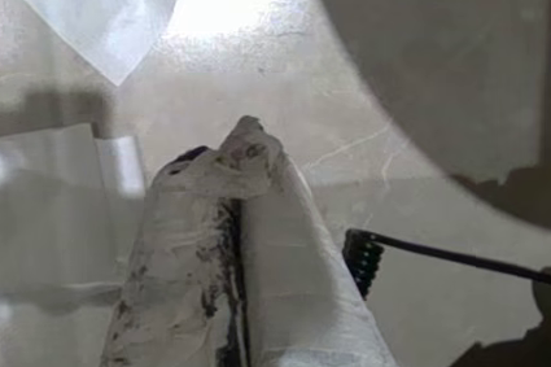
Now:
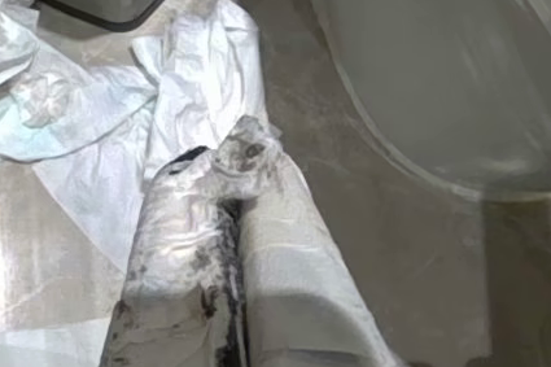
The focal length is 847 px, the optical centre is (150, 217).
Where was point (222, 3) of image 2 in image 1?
out of view
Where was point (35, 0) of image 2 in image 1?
out of view
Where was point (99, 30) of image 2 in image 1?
out of view
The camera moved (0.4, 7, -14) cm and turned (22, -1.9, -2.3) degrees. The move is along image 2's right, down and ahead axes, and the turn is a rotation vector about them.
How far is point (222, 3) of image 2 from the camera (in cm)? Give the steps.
Same point in image 1: out of view, so can't triangulate
Estimated depth ≈ 71.8 cm
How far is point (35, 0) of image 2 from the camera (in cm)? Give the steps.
Same point in image 1: out of view, so can't triangulate
Estimated depth ≈ 73.3 cm
